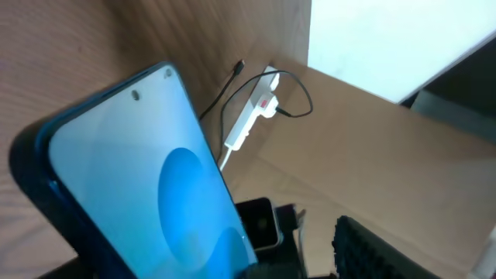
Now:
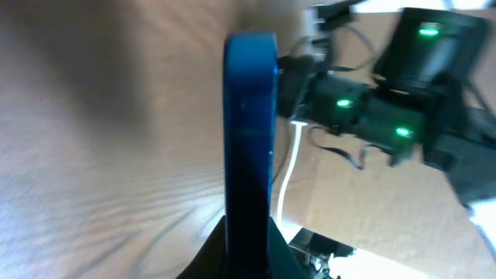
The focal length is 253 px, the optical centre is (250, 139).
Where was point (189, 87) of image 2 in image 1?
hidden
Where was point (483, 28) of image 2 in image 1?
moved
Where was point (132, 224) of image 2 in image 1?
[13, 207]
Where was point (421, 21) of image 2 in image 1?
moved
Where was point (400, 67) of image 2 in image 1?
moved
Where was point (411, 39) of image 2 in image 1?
moved
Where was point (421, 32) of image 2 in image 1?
moved
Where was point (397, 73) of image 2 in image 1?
moved
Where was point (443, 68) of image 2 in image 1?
moved
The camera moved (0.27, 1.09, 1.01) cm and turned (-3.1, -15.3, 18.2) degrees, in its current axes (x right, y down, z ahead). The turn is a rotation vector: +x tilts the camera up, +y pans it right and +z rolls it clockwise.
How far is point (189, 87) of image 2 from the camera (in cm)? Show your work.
In image 1: hidden, so can't triangulate
Depth ≈ 25.3 cm
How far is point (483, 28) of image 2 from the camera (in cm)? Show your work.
In image 1: it moved, so can't triangulate
Depth ≈ 19.2 cm
